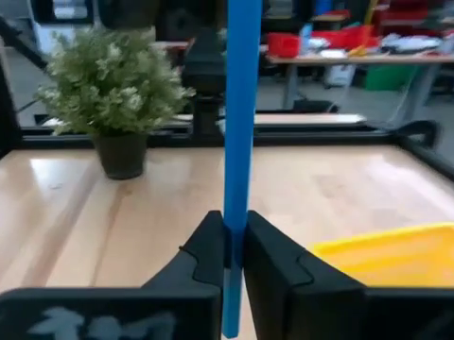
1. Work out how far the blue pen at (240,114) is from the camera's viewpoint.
Approximately 7.6 centimetres.
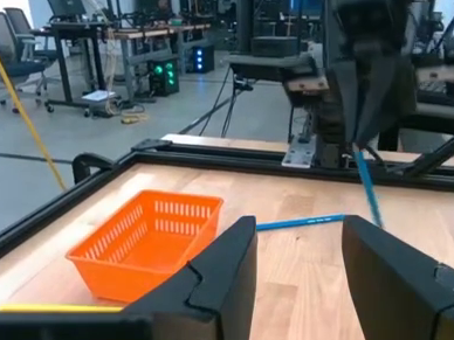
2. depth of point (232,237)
Approximately 8.9 centimetres.
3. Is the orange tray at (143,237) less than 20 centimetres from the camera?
No.
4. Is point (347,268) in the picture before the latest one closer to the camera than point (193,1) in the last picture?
Yes.
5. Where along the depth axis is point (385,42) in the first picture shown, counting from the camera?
Approximately 248.0 centimetres.
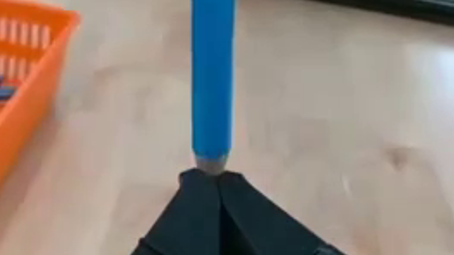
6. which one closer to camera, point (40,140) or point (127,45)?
Point (40,140).
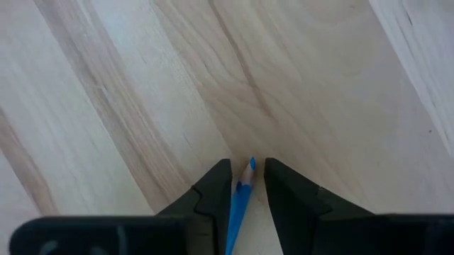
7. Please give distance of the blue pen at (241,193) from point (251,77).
Approximately 5.5 centimetres.
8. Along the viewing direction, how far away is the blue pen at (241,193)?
Approximately 10.7 centimetres.
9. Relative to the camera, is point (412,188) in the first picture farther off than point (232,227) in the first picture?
Yes.
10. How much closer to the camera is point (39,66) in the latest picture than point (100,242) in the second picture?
31.2 centimetres.
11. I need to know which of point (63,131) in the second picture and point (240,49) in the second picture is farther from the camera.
Point (63,131) in the second picture.
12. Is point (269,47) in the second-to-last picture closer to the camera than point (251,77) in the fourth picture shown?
No.
